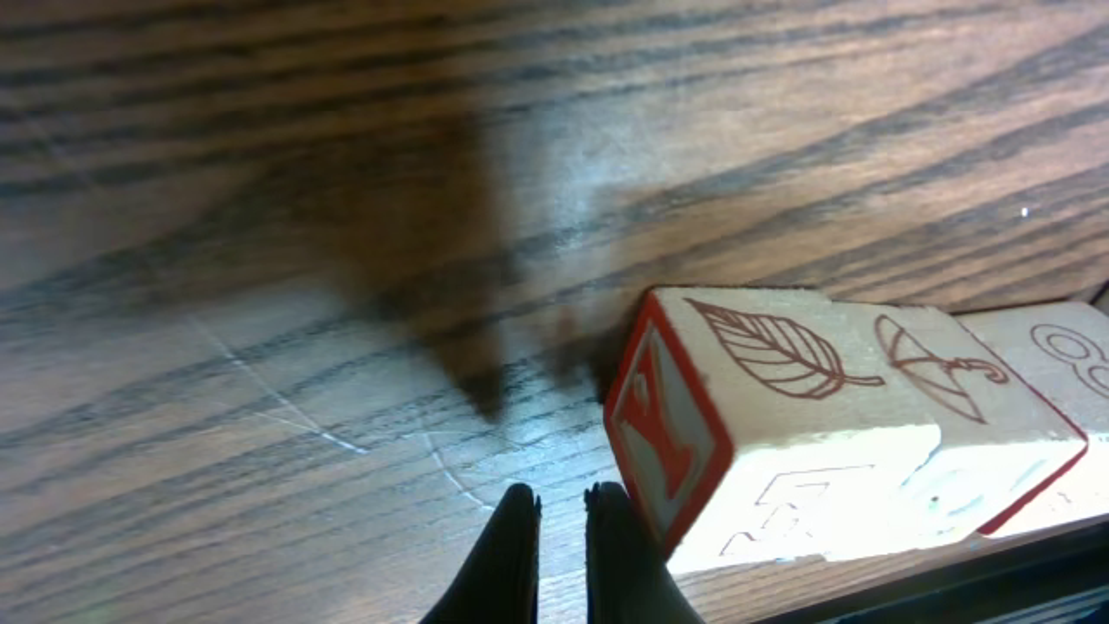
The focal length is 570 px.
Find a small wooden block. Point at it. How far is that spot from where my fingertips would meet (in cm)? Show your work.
Where the fingertips would meet: at (551, 512), depth ~ 9.5 cm
Small wooden block: at (1011, 442), depth ~ 7.7 cm
Forward = object depth - fingertip depth = 7.7 - 9.5 = -1.8 cm
Right of the fingertips ~ 6.4 cm
Down from the fingertips ~ -1.6 cm
Straight-line distance = sqrt(forward**2 + right**2 + down**2) = sqrt((-1.8)**2 + 6.4**2 + (-1.6)**2) = 6.8 cm
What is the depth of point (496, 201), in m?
0.068
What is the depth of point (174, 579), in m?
0.107
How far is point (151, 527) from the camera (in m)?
0.095
